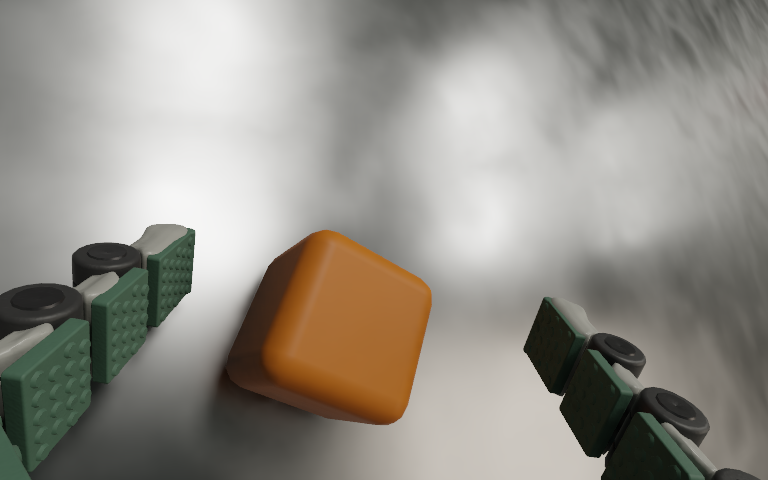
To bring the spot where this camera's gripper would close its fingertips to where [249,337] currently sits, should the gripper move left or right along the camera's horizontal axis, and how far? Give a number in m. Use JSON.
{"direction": "left", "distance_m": 0.037}

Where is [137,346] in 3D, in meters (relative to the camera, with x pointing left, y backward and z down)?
(0.062, -0.111, 0.027)

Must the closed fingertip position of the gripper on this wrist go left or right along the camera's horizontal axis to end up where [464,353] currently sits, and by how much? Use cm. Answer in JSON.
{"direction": "right", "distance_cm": 4.4}

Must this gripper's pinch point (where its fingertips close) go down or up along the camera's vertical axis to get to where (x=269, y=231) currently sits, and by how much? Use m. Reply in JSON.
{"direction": "up", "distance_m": 0.021}

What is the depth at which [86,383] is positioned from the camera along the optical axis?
9.0 centimetres

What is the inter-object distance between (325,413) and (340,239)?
0.192 ft

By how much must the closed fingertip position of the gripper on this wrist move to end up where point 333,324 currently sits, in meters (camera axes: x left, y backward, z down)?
(0.010, 0.023, 0.006)

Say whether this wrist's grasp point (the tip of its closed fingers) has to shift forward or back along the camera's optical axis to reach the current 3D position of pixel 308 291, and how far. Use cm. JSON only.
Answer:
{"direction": "back", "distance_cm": 2.4}

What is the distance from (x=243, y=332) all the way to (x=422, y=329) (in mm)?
59

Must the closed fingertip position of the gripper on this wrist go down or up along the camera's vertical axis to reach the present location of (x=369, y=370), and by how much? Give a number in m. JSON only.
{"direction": "down", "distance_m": 0.020}

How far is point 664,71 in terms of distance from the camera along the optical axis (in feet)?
1.51

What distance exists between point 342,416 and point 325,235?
5.7 centimetres

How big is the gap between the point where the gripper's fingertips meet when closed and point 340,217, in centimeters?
5.7

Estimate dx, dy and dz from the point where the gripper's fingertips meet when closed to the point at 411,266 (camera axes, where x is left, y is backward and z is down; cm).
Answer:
(-1.8, -6.1, -0.5)

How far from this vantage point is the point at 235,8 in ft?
0.64

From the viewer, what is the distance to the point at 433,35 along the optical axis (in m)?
0.27

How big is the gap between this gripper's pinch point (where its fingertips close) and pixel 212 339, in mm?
58

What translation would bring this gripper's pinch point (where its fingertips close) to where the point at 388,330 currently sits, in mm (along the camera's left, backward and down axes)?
(-6, 14, 10)

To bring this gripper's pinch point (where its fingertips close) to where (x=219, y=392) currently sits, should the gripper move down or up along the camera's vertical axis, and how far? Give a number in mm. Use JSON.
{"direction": "down", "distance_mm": 34}

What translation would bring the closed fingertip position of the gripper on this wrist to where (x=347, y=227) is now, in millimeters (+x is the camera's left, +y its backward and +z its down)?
(12, -48, -23)
